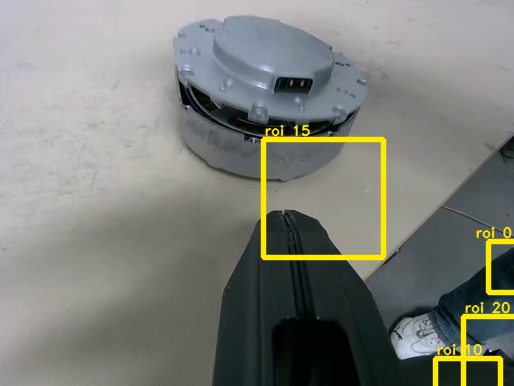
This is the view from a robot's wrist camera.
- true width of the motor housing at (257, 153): 84 mm.
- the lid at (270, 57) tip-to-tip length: 90 mm.
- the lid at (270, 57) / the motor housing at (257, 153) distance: 40 mm.
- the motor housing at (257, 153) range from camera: 139 mm.
